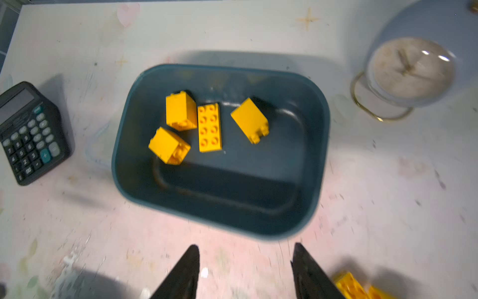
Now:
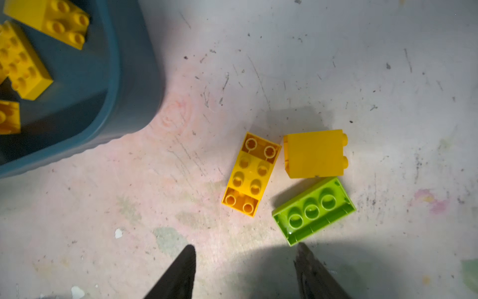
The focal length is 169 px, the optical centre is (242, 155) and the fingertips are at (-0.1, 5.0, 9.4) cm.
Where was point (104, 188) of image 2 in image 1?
[212, 233]
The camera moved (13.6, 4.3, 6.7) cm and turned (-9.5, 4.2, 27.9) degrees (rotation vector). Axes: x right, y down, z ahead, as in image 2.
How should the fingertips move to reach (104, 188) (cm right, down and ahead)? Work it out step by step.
Same point in image 1: (212, 233)
Lens distortion: small
With the camera's turn undone = (212, 233) rotated by (9.5, -4.2, -27.9) degrees = (233, 210)
Shift in x = 233 - 104 = 129 px
Pixels from centre = 233 - 242 = -9 px
Depth = (focal length × move right - pixels from centre × move ahead) / shift = (169 × 13.6 - (-9) × 6.7) / 129 = (2298.4 - (-60.3)) / 129 = 2358.7 / 129 = 18.3 cm
Right of the camera ≈ -15.1 cm
Down from the camera ≈ 3.3 cm
Offset = (right, down, depth) - fingertips = (-15.1, 3.3, 18.3) - (-0.1, 5.0, 9.4) = (-15.0, -1.7, 8.9) cm
Between the fingers? no
